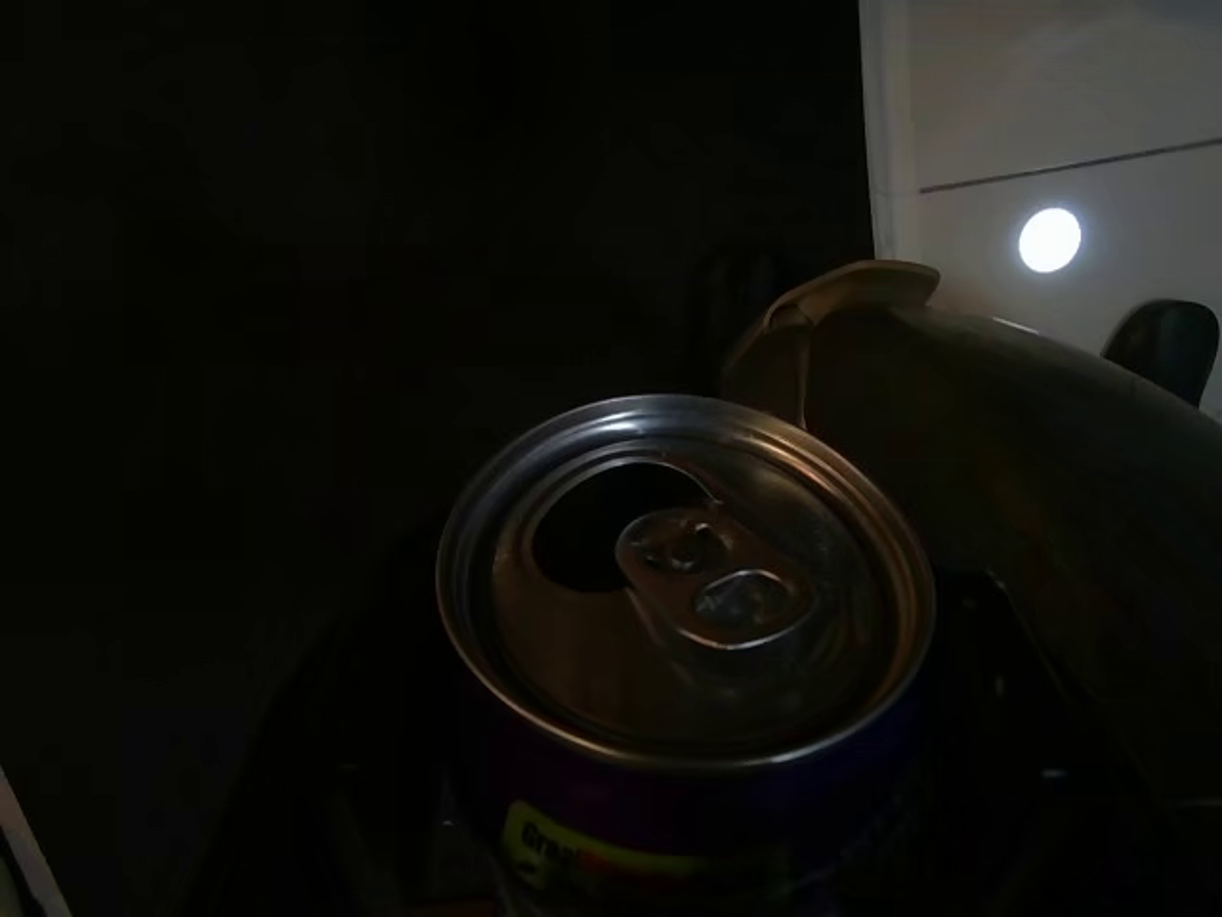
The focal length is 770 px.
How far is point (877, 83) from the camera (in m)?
0.509
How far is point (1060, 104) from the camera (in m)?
0.507
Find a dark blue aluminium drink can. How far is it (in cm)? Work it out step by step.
Location: (684, 597)
Edges: (459, 655), (925, 655)
Size in pixels = 925 − 459 = 466 px
Physical size ≈ 4.4 cm
Distance = focal length × physical size / size in pixels = 770 × 4.4 / 466 = 7.3 cm
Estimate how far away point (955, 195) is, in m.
0.527
